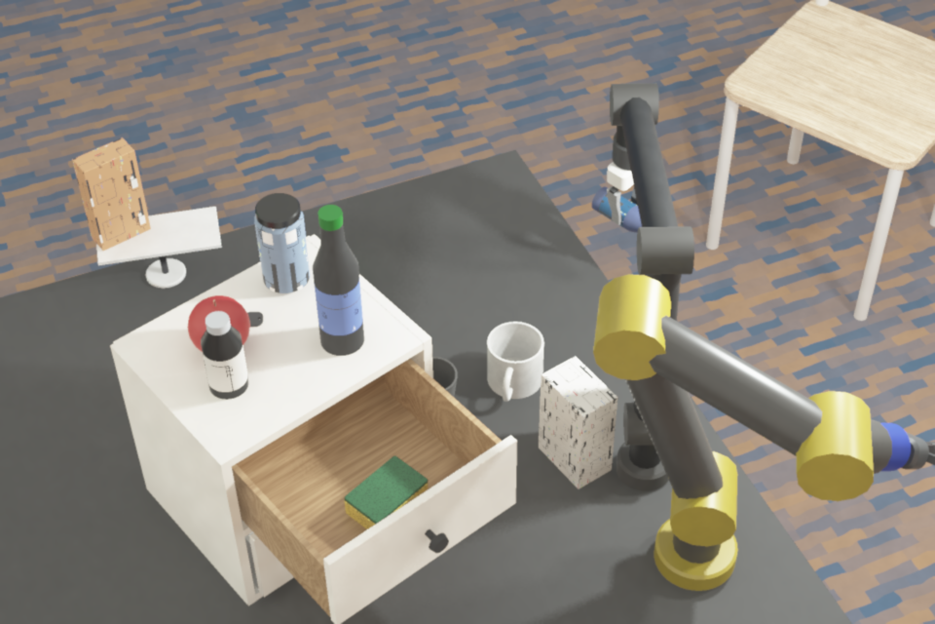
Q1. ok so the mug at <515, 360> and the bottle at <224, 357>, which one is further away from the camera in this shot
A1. That would be the mug.

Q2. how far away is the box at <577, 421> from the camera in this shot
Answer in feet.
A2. Depth: 7.2 feet.

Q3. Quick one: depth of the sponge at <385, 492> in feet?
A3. Somewhere near 6.7 feet.

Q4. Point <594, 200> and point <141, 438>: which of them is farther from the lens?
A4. Probably point <594, 200>.

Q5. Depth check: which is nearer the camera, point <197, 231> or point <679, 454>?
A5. Point <679, 454> is closest.

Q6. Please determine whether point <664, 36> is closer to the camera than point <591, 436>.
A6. No

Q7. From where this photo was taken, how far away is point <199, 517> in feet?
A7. 7.0 feet from the camera.

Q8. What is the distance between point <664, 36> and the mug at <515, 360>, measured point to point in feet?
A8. About 6.3 feet, straight-line.

